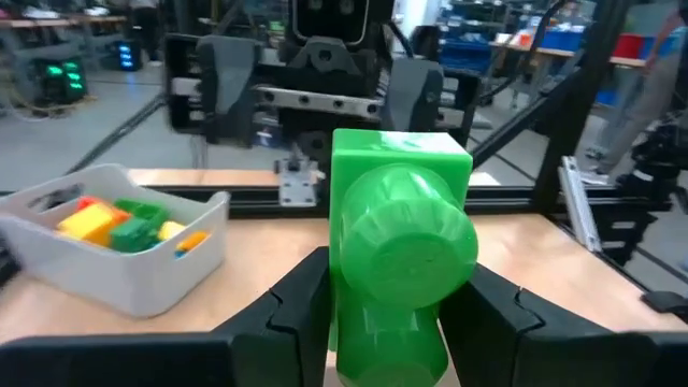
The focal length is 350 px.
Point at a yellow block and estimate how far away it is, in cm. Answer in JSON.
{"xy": [87, 226], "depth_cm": 33.9}
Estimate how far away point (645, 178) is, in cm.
63.4
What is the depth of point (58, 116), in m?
3.394
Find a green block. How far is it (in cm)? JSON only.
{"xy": [402, 231], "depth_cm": 6.7}
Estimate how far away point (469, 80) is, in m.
0.202
